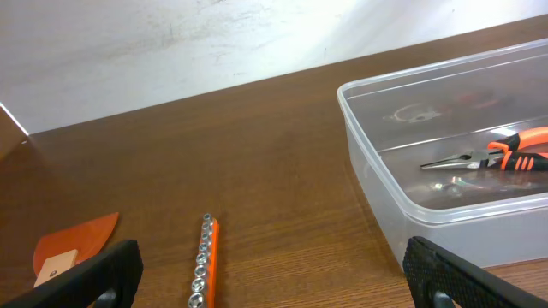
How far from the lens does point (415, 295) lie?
3.49 inches

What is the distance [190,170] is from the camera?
0.410 meters

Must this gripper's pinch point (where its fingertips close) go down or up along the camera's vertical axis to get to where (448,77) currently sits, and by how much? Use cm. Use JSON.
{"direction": "up", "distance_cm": 11.6}

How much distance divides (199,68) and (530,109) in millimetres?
557

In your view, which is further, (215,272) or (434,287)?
(215,272)

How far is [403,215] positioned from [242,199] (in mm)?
206

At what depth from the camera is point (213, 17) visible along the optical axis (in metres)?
0.546

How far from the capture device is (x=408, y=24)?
569 mm

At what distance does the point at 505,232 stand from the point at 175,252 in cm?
29.1

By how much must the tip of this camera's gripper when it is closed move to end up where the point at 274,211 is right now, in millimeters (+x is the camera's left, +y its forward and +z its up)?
(0, 222, -31)

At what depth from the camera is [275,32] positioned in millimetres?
568

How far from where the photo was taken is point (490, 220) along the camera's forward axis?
0.167 m

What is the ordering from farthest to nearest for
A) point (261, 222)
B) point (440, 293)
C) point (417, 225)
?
1. point (261, 222)
2. point (417, 225)
3. point (440, 293)

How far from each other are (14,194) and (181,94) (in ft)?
1.140

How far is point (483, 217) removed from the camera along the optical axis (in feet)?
0.536

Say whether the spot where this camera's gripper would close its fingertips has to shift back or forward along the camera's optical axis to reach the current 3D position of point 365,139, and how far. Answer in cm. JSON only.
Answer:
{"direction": "forward", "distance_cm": 14.0}

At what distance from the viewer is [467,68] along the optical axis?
0.289 meters

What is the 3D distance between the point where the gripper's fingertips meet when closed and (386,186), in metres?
0.121

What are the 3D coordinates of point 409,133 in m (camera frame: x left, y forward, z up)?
(-0.162, 0.335, 0.026)

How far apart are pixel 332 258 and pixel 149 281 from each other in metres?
0.184

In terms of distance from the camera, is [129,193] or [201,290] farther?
[129,193]

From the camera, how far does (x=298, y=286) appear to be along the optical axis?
0.803 feet

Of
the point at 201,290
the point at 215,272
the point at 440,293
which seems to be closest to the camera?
the point at 440,293

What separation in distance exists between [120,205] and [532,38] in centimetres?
75.4

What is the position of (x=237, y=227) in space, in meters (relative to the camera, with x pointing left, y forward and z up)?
(0.042, 0.311, -0.081)

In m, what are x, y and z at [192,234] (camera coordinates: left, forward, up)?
(0.095, 0.315, -0.091)
